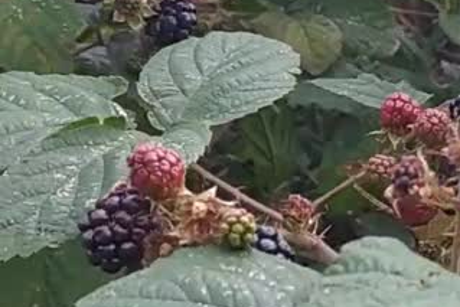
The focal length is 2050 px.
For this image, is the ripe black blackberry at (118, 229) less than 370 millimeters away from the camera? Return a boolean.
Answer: False
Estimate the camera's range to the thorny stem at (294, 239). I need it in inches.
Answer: It's about 20.5 inches away.
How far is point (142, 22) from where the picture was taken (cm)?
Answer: Point (142, 22) sits about 67.1 centimeters away.
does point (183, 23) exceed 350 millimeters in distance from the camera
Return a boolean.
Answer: True
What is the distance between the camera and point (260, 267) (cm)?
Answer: Point (260, 267) sits about 48.0 centimeters away.
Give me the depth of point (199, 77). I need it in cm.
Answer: Its depth is about 58.9 centimeters.
